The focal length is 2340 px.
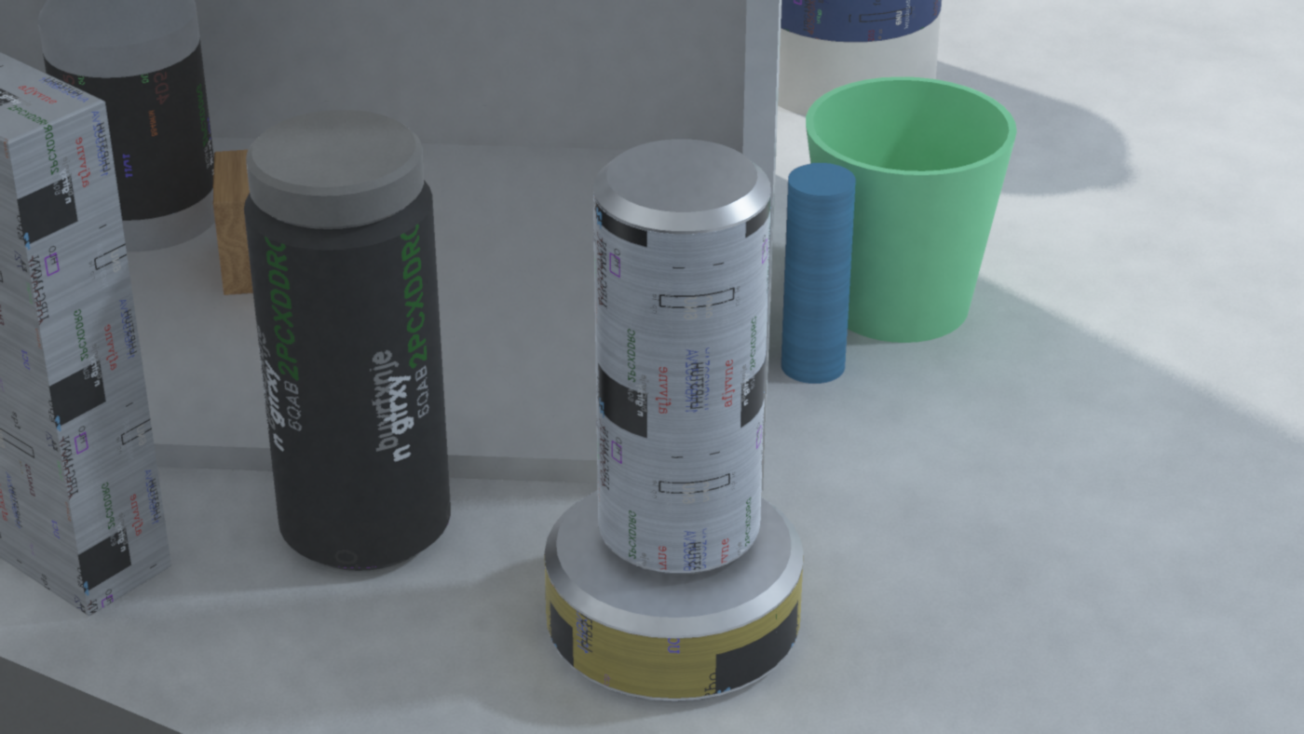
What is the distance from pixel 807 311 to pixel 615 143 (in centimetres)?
18.7

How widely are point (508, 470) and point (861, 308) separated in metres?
0.166

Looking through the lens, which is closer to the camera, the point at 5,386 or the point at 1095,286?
the point at 5,386

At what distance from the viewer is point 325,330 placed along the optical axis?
2.457 feet

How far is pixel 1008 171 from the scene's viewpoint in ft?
3.439

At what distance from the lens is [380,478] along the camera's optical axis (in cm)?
78.3

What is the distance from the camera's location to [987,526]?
2.728 ft

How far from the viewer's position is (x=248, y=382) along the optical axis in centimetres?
88.9

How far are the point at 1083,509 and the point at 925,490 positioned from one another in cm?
5.7

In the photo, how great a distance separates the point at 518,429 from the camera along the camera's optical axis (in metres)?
0.863

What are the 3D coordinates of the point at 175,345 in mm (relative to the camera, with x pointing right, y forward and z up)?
(-185, 911, 9)

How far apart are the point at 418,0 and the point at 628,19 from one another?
3.57 inches

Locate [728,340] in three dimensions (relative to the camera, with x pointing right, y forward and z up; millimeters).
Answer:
(23, 703, 8)

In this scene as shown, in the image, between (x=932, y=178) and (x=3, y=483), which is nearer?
(x=3, y=483)

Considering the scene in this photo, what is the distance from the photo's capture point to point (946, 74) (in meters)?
1.129

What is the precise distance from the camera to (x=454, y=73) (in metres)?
1.028

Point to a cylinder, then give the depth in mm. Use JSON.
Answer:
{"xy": [817, 272], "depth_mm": 879}

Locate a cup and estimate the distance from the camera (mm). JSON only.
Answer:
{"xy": [914, 212], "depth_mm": 887}

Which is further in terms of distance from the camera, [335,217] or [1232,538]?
[1232,538]
